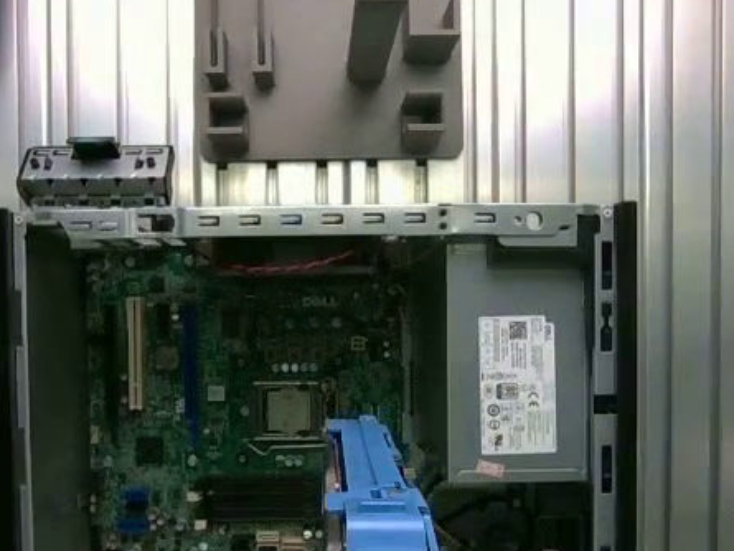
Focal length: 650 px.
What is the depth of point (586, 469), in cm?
36.5
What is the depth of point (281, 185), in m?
0.519
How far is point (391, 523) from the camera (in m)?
0.146
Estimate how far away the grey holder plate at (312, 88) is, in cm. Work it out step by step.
True span ≈ 19.8 cm
Edge pixels: (198, 50), (459, 50)
Apparent span = 459 − 198 = 261 px
Depth = focal length × true span ÷ apparent span = 650 × 19.8 ÷ 261 = 49.3 cm
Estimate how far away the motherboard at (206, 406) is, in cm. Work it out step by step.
True span ≈ 24.3 cm
Edge pixels: (91, 408), (405, 403)
Apparent span = √((405 − 91)² + (408 − 403)²) = 314 px
Depth = focal length × true span ÷ apparent span = 650 × 24.3 ÷ 314 = 50.3 cm
